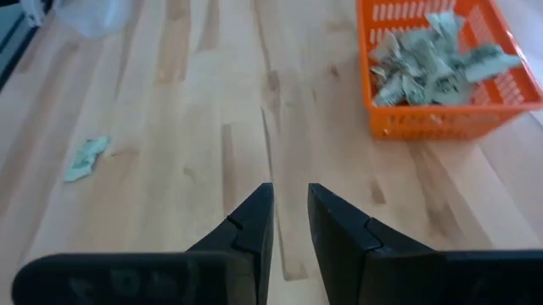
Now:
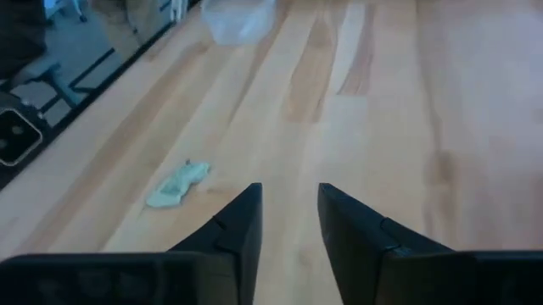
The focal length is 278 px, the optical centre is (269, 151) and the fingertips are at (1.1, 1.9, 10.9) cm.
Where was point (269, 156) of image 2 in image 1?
[153, 115]
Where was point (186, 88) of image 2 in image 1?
[69, 85]
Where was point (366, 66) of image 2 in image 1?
[215, 26]
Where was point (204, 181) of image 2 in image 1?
[107, 149]
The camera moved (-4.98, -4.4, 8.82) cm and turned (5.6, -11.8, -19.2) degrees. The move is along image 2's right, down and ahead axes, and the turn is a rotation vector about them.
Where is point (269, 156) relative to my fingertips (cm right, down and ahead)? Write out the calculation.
In image 1: (153, 115)
Lens distortion: small
With the camera's turn undone = (153, 115) rotated by (-5.6, 11.8, 19.2) degrees = (228, 119)
Parallax in x = 228 - 269 = -41 px
Pixels from centre = 228 - 269 = -41 px
Depth = (focal length * move right - pixels from centre * move ahead) / parallax = (278 * (-4.98) - (-41) * 8.82) / (-41) = (-1384.44 - (-361.62)) / (-41) = -1022.82 / (-41) = 24.9 cm
Right of the camera = (x - centre x) * depth / focal length = (269 - 269) * 24.9 / 278 = 0.0 cm
Down from the camera = (y - centre y) * depth / focal length = (156 - 151) * 24.9 / 278 = 0.4 cm
Offset = (right, down, depth) - fingertips = (0.0, 0.4, 24.9) - (1.1, 1.9, 10.9) = (-1.1, -1.5, 14.0) cm
If I closed now, would that point be between the fingertips? no
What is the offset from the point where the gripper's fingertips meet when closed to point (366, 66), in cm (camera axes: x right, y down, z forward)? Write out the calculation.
In image 1: (215, 26)
Lens distortion: small
With the camera's turn undone = (215, 26) rotated by (-5.6, 11.8, 19.2) degrees = (310, 56)
Parallax in x = 310 - 366 = -56 px
Pixels from centre = 310 - 269 = 41 px
Depth = (focal length * move right - pixels from centre * move ahead) / parallax = (278 * (-4.98) - 41 * 8.82) / (-56) = (-1384.44 - 361.62) / (-56) = -1746.06 / (-56) = 31.2 cm
Right of the camera = (x - centre x) * depth / focal length = (366 - 269) * 31.2 / 278 = 10.9 cm
Down from the camera = (y - centre y) * depth / focal length = (66 - 151) * 31.2 / 278 = -9.5 cm
Offset = (right, down, depth) - fingertips = (10.9, -9.5, 31.2) - (1.1, 1.9, 10.9) = (9.8, -11.4, 20.3) cm
If I closed now, would that point be between the fingertips? no
